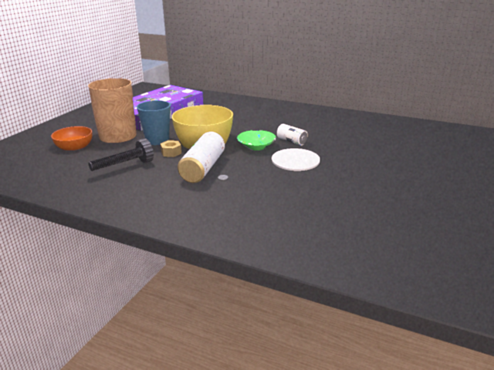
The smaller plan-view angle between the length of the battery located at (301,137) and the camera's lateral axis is 43 deg.
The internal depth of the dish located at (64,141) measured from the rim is 2.1 cm.
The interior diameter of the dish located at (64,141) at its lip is 8.2 cm.
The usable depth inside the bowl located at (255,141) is 1.6 cm.
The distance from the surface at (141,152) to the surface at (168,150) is 6.0 cm.
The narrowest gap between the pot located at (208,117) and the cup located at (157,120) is 0.6 cm.
